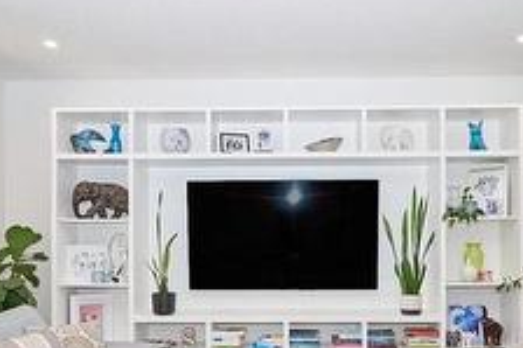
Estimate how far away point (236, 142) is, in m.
4.434
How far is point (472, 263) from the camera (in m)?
4.477
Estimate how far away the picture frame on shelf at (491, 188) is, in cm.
435.2
